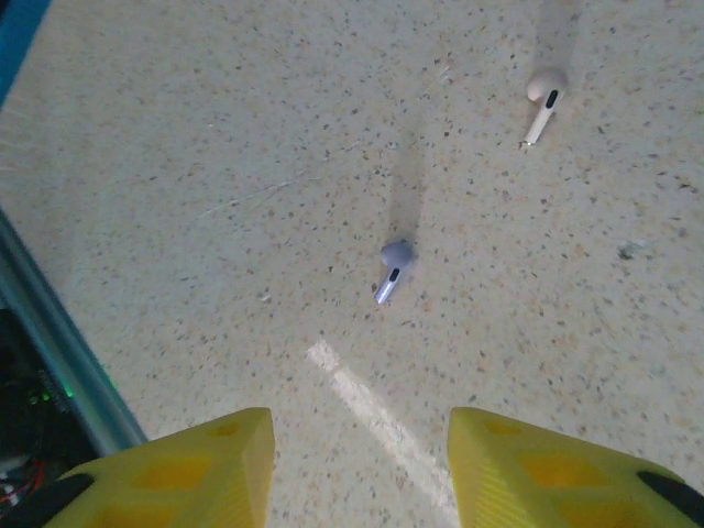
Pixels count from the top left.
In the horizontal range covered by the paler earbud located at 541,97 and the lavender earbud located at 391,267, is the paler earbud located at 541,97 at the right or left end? right
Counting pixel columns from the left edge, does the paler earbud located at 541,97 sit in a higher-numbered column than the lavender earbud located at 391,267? yes
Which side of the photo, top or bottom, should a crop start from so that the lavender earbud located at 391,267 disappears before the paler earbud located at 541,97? bottom
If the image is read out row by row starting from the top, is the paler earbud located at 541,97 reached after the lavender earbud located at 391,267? no
